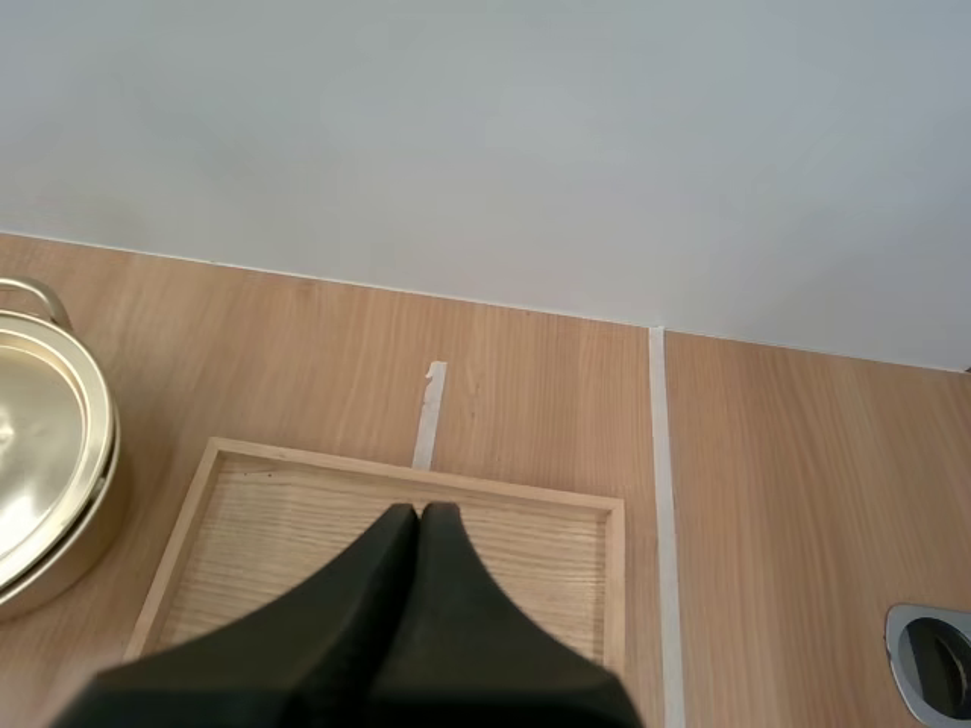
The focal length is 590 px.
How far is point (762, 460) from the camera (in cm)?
41.7
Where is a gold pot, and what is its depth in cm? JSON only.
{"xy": [62, 499], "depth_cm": 28.9}
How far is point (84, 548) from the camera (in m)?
0.32
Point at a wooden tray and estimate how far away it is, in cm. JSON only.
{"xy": [267, 514], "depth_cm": 35.8}
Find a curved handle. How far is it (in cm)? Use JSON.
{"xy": [21, 284], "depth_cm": 32.5}
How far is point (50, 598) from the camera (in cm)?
32.5
